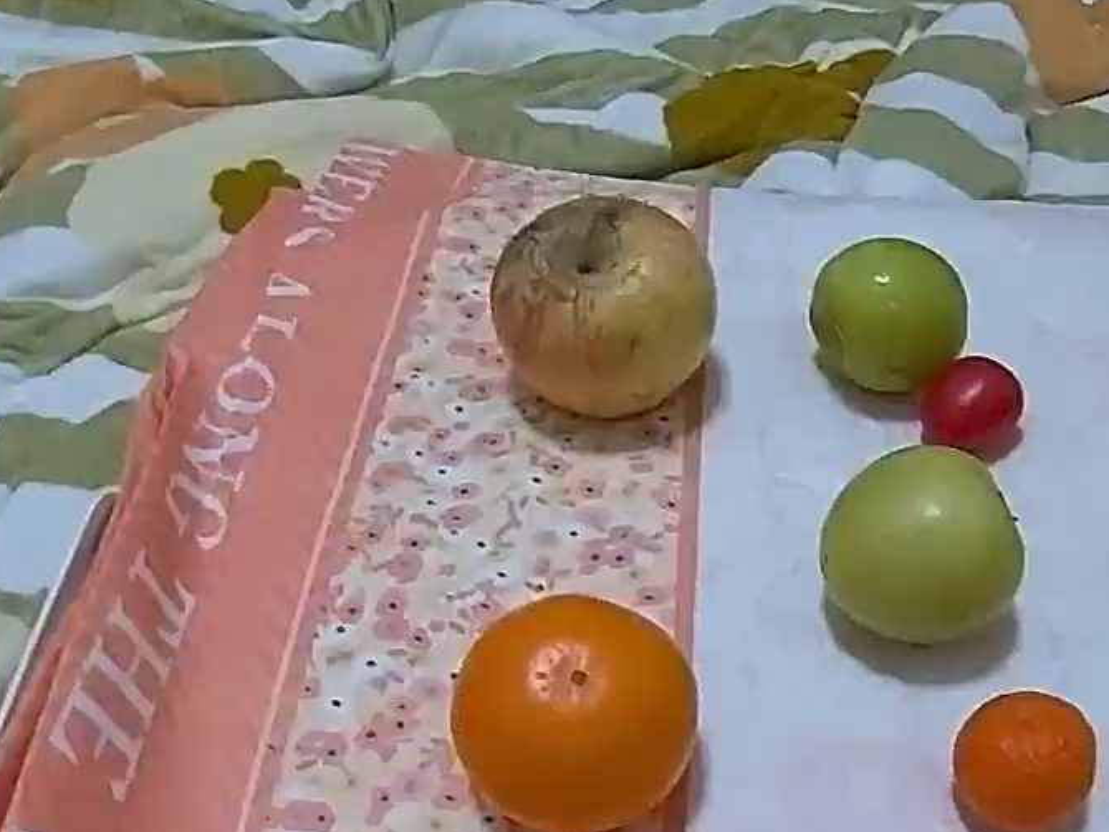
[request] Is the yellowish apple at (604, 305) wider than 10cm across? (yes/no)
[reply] No
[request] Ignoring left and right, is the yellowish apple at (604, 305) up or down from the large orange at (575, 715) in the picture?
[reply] up
